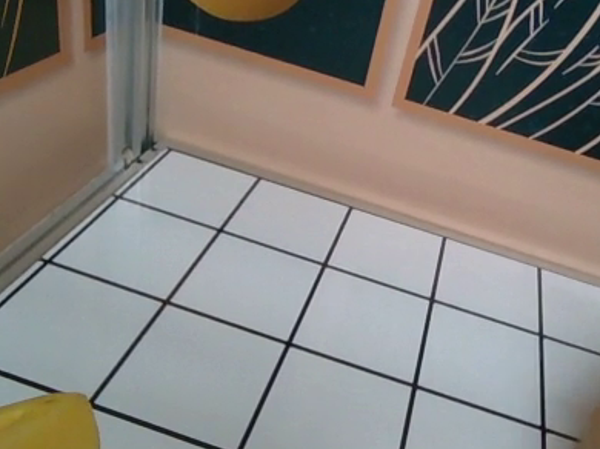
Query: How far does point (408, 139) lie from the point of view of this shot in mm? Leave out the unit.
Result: 607
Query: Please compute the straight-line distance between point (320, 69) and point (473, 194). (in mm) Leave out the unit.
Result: 201
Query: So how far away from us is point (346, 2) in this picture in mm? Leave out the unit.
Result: 555
